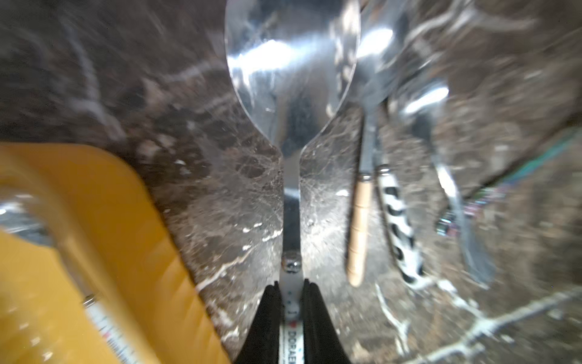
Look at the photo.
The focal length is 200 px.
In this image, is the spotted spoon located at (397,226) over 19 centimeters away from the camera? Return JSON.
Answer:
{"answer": false}
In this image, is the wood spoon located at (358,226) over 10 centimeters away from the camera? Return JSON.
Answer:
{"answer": true}
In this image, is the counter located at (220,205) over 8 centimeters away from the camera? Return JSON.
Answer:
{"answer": true}
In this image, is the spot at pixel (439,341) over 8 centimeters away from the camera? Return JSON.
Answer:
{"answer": true}
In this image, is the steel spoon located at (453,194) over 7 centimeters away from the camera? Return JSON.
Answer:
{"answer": true}
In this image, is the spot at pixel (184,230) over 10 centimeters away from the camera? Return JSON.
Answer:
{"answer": true}
